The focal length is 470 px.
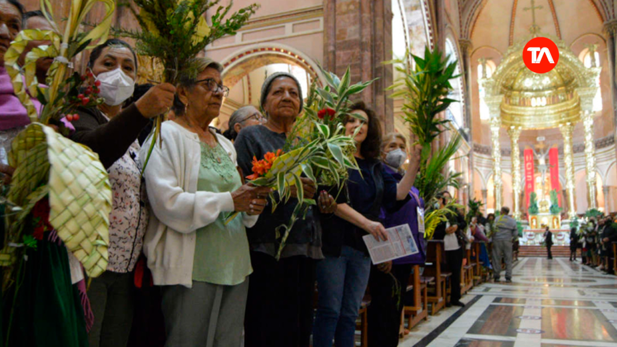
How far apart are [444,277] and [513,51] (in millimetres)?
22165

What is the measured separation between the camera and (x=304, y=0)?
9.62m

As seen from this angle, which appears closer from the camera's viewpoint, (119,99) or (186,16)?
(186,16)

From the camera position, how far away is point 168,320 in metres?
1.50

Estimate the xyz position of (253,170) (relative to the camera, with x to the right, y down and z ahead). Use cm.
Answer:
(-18, -1, 155)

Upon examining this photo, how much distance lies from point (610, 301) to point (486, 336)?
346cm

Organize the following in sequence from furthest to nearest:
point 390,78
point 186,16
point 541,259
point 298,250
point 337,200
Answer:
point 541,259 > point 390,78 > point 337,200 > point 298,250 > point 186,16

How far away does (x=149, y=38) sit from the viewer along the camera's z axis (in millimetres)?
1224

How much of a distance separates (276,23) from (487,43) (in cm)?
2011

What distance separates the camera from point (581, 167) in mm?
26828

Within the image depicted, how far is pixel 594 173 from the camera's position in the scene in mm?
23344

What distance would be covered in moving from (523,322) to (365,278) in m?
3.14

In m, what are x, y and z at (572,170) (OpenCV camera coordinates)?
(13.88, -0.14, 24.66)

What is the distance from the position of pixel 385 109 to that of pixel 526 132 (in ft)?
81.9

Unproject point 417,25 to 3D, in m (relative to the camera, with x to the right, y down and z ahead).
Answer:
(3.24, -4.40, 13.94)

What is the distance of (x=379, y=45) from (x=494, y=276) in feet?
17.3

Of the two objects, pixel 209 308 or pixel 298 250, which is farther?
pixel 298 250

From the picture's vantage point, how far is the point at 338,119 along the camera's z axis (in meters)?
2.06

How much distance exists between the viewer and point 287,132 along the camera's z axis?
219 cm

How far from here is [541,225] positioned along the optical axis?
24.6 m

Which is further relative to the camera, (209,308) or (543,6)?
(543,6)

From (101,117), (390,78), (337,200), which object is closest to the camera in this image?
(101,117)

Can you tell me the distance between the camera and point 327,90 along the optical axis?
7.07 feet
